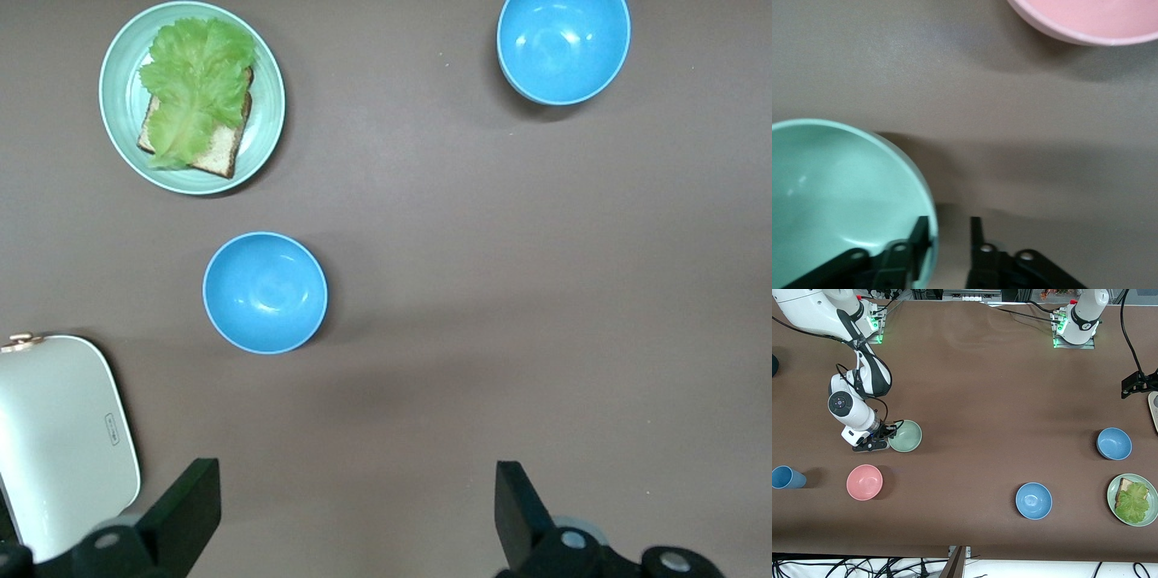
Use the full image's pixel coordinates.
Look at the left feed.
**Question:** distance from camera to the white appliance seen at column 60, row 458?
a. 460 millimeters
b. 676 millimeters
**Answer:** a

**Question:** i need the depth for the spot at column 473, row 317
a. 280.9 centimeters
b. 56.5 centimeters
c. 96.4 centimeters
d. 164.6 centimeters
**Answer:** b

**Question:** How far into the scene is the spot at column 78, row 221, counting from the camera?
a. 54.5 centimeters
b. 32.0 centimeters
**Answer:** a

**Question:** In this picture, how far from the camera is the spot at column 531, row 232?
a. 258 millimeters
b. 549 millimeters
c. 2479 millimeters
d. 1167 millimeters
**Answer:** b

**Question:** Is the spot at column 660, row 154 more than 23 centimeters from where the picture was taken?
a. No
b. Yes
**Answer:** b

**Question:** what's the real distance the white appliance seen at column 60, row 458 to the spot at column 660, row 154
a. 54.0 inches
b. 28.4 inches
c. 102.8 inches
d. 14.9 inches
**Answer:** b

